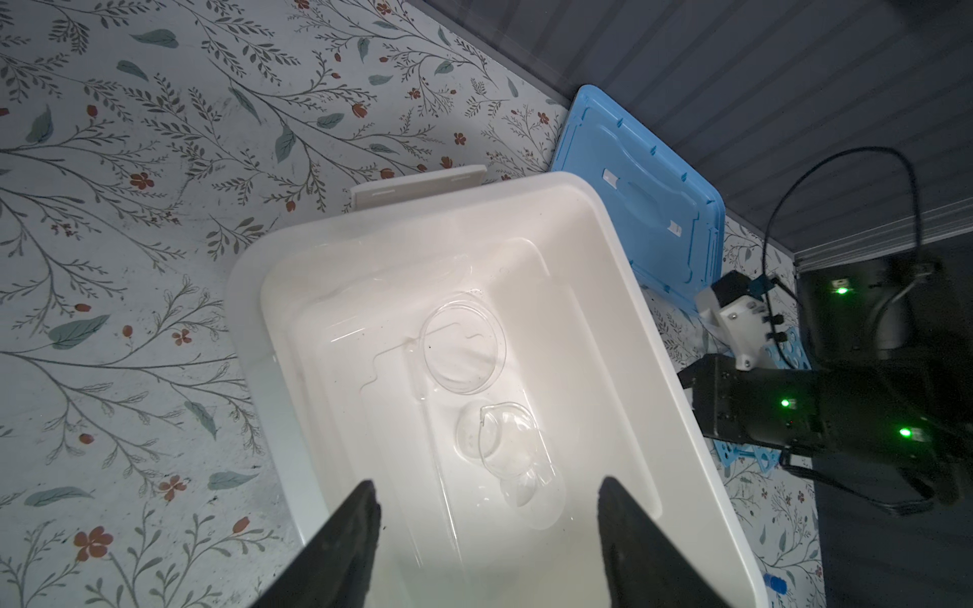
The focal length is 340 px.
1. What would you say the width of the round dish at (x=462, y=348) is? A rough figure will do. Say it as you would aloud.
ninety-three millimetres
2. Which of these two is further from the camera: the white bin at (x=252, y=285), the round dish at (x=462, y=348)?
the round dish
